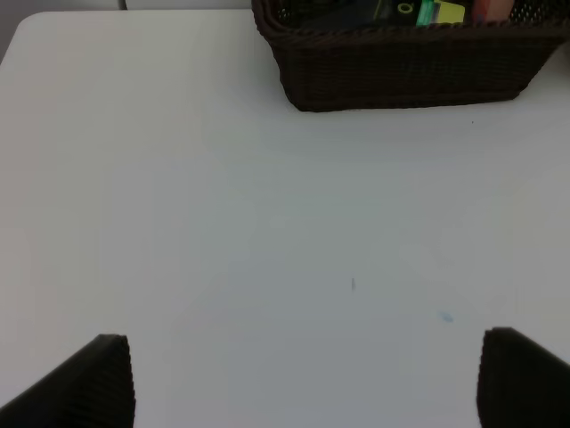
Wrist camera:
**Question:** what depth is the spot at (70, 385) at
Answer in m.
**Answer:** Approx. 0.095 metres.

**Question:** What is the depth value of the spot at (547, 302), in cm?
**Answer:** Approx. 42.1 centimetres.

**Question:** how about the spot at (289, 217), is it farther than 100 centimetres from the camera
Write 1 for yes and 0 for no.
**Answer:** 0

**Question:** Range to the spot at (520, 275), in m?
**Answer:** Approx. 0.435 metres.

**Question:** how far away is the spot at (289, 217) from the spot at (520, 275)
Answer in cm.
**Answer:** Approx. 19.2 centimetres.

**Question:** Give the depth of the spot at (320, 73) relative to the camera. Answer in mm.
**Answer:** Approx. 486 millimetres.

